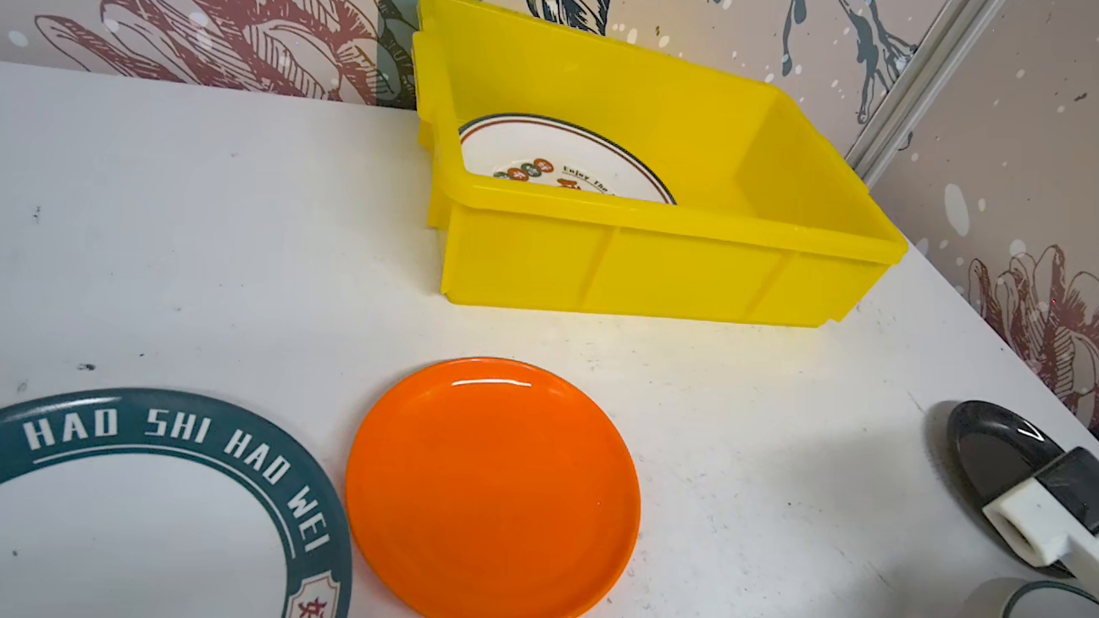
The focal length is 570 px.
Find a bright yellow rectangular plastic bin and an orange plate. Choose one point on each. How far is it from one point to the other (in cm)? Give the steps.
Bright yellow rectangular plastic bin: at (774, 242), depth ~ 40.2 cm
Orange plate: at (492, 475), depth ~ 31.0 cm
Offset in the image plane ~ 22.7 cm
Depth offset = 40.2 - 31.0 = 9.2 cm
Straight-line distance = sqrt(offset in the image plane**2 + depth offset**2) = sqrt(22.7**2 + 9.2**2) = 24.5 cm
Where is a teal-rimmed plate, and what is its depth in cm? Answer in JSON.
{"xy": [74, 581], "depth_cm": 22.0}
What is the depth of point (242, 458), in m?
0.265
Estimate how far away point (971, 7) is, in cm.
68.0
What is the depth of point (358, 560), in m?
0.265
